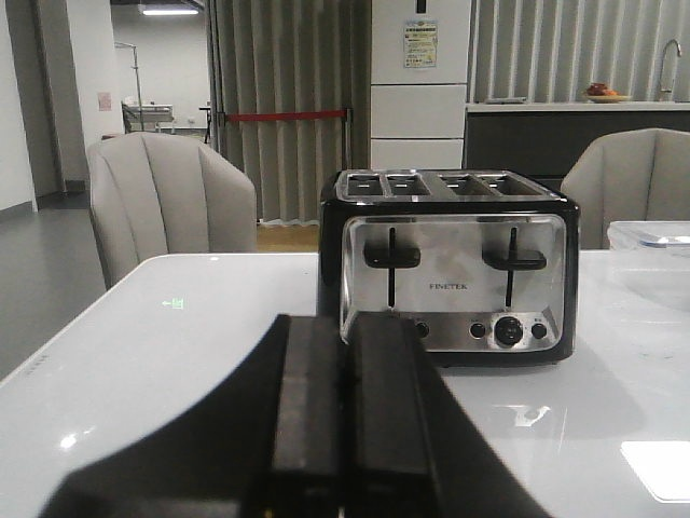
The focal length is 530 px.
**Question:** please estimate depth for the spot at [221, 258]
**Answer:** 36.1 inches.

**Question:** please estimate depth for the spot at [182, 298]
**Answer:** 29.2 inches.

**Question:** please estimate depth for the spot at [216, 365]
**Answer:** 21.9 inches.

